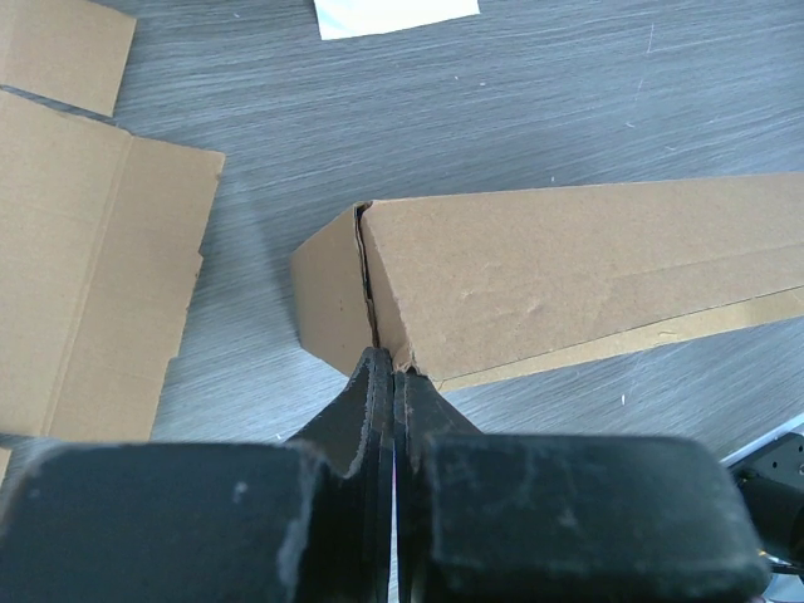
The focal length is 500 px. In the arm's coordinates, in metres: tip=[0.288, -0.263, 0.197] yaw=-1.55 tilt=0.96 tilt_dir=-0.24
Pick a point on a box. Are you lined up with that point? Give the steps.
Box: pixel (104, 206)
Where the gripper would land if it went straight down: (392, 364)
Offset right in the image ≈ -0.109 m
Offset up in the image ≈ 0.079 m
Image right, in the arm's axes = (cos(yaw), sin(yaw)) = (cos(-1.55), sin(-1.55)) = (0.021, -1.000)
Image up, in the arm's axes = (-sin(yaw), cos(yaw)) = (1.000, 0.021)
Move = offset right · image right + offset up · image up = -0.109 · (0.021, -1.000) + 0.079 · (1.000, 0.021) = (0.077, 0.111) m
New position = tip + move = (0.288, -0.263) + (0.077, 0.111) = (0.365, -0.152) m
Length of the move = √(0.077² + 0.111²) = 0.135 m
Lined up (within 0.02 m)? 0.135 ≥ 0.02, so no
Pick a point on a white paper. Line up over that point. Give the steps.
White paper: pixel (342, 18)
Where the gripper would land if it went straight down: (392, 364)
Offset right in the image ≈ 0.026 m (measured in the arm's xy plane; from this camera angle, the point appears left of the landing spot)
Offset up in the image ≈ 0.214 m
Image right, in the arm's axes = (cos(yaw), sin(yaw)) = (cos(-1.55), sin(-1.55)) = (0.021, -1.000)
Image up, in the arm's axes = (-sin(yaw), cos(yaw)) = (1.000, 0.021)
Move = offset right · image right + offset up · image up = 0.026 · (0.021, -1.000) + 0.214 · (1.000, 0.021) = (0.215, -0.022) m
New position = tip + move = (0.288, -0.263) + (0.215, -0.022) = (0.503, -0.285) m
Length of the move = √(0.215² + (-0.022)²) = 0.216 m
Already lined up (within 0.02 m)? 0.216 ≥ 0.02, so no
